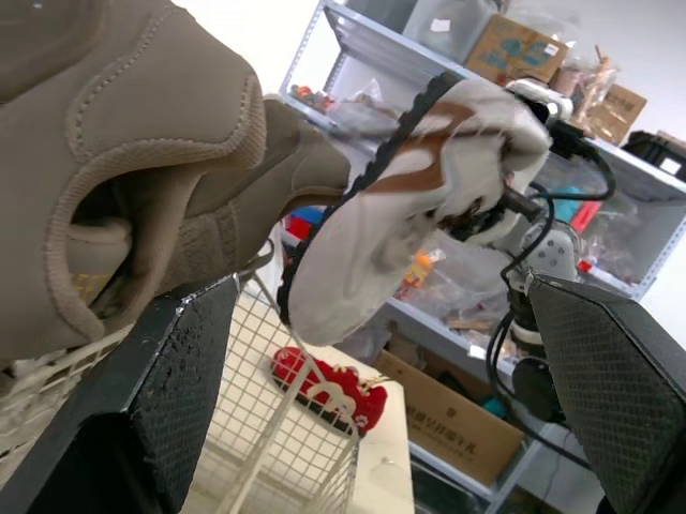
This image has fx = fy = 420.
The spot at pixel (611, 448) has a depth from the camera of 2.8 inches.
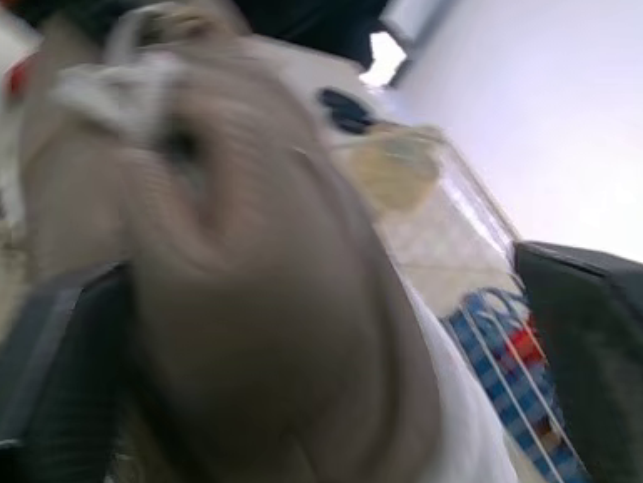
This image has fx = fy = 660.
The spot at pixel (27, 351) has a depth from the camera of 2.7 inches.
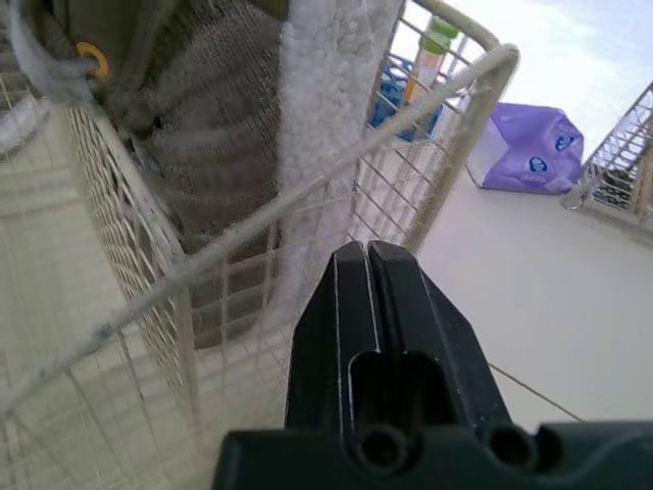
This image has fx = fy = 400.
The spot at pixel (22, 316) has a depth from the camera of 10.1 inches.
